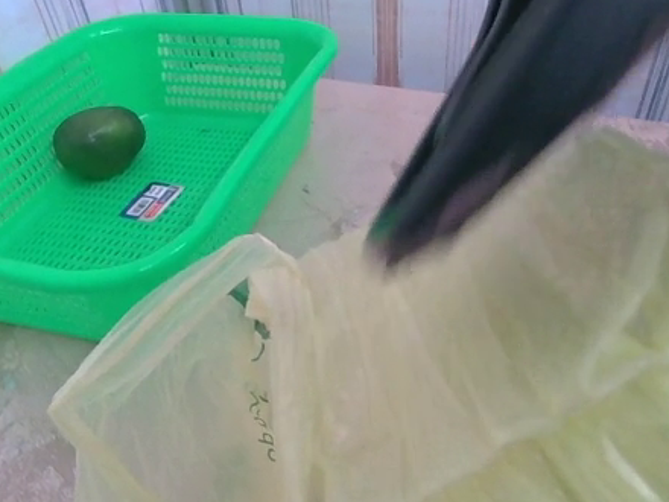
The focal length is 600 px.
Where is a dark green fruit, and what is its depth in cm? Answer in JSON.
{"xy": [98, 143], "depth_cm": 51.2}
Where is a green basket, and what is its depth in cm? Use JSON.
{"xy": [17, 242], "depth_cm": 48.8}
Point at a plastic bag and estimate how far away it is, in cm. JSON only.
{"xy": [529, 460], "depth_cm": 7.2}
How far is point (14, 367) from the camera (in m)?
0.39
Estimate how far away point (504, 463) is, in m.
0.07
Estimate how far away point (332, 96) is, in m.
0.65
